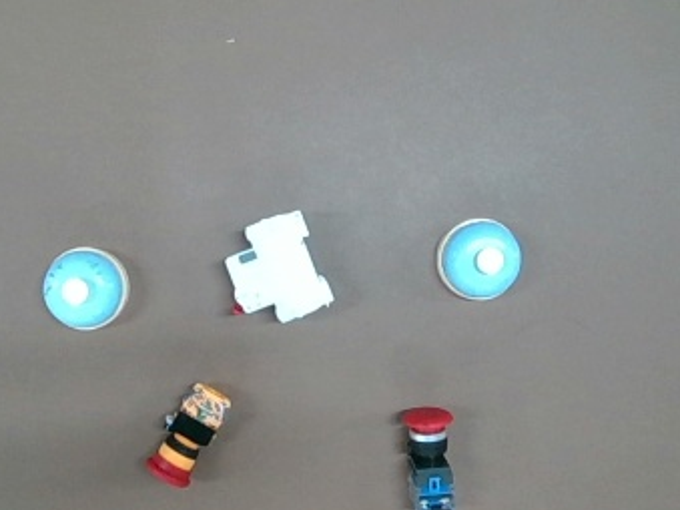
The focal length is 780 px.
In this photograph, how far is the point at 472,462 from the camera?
0.629 meters

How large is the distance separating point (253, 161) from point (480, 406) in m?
0.267

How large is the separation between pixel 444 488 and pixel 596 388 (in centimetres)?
15.2

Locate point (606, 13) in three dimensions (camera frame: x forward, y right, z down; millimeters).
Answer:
(628, 209, -190)

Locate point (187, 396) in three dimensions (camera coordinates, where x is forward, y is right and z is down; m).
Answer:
(0.609, -0.121, 0.113)

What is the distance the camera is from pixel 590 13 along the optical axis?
24.68 inches

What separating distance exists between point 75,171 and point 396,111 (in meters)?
0.256

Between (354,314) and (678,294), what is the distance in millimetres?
263

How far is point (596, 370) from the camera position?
634 mm

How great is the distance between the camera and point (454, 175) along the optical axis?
62.3 cm

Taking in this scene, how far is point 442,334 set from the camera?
0.625m

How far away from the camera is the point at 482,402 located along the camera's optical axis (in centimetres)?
62.8

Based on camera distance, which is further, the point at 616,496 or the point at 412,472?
the point at 616,496

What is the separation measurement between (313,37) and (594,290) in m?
0.300

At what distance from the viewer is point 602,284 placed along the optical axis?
2.075 feet

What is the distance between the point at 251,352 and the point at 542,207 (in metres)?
0.258

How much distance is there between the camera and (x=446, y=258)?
0.606m

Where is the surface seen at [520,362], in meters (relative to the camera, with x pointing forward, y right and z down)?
(0.629, 0.145, 0.087)

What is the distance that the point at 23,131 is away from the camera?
59.8 cm
